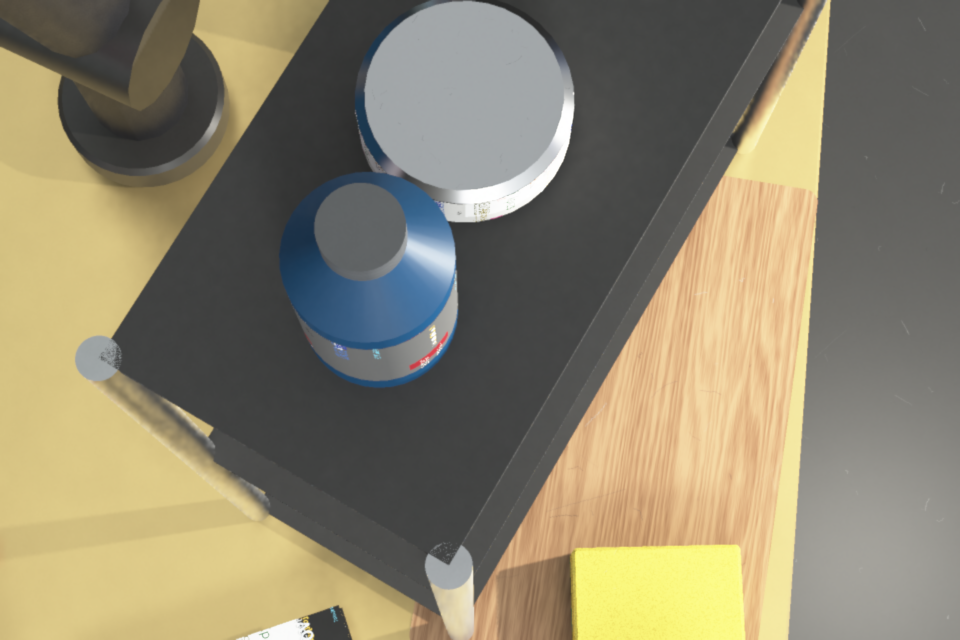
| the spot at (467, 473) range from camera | 27.1 in |
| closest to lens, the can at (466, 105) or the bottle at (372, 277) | the bottle |
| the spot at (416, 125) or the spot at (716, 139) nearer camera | the spot at (416, 125) |
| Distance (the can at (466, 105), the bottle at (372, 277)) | 4.8 in |
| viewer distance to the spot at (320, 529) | 47.2 in |
